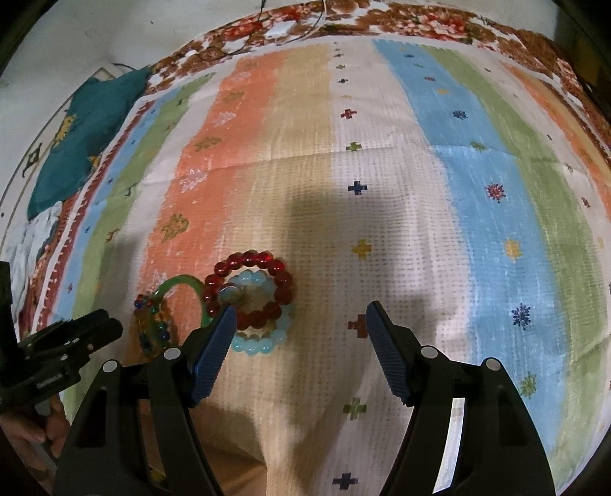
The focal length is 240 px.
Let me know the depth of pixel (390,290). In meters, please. 0.157 meters.
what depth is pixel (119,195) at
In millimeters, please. 300 millimeters.
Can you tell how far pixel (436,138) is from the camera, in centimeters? 20.2 centimeters.
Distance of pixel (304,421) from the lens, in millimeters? 129 millimeters.
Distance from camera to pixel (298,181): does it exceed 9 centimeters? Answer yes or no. Yes.
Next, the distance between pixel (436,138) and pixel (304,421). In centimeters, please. 28.4 centimeters.
